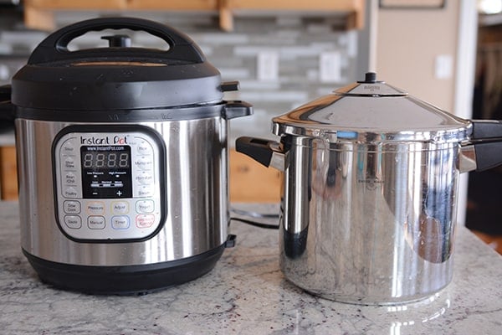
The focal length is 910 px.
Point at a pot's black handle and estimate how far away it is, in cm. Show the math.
Pixel: (96, 24)
Endpoints: (33, 51), (193, 43)
Apparent size = √((193 − 33)² + (51 − 43)²) = 160 px
Physical size ≈ 20.7 cm
Depth = focal length × physical size ÷ apparent size = 910 × 20.7 ÷ 160 = 117.7 cm
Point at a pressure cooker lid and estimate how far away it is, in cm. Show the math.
Pixel: (115, 71)
Endpoints: (15, 74), (216, 69)
Apparent size = √((216 − 15)² + (74 − 69)²) = 201 px
Physical size ≈ 24.5 cm
Depth = focal length × physical size ÷ apparent size = 910 × 24.5 ÷ 201 = 110.9 cm
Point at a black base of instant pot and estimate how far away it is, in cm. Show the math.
Pixel: (125, 274)
Endpoints: (41, 279), (215, 264)
Apparent size = √((215 − 41)² + (279 − 264)²) = 175 px
Physical size ≈ 21.7 cm
Depth = focal length × physical size ÷ apparent size = 910 × 21.7 ÷ 175 = 112.8 cm
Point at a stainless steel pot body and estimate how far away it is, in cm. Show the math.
Pixel: (180, 185)
Endpoints: (19, 203), (227, 188)
Apparent size = √((227 − 19)² + (203 − 188)²) = 209 px
Physical size ≈ 25.9 cm
Depth = focal length × physical size ÷ apparent size = 910 × 25.9 ÷ 209 = 112.8 cm
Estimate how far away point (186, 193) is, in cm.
114.2
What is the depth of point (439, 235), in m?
1.110
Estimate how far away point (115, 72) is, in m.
1.098
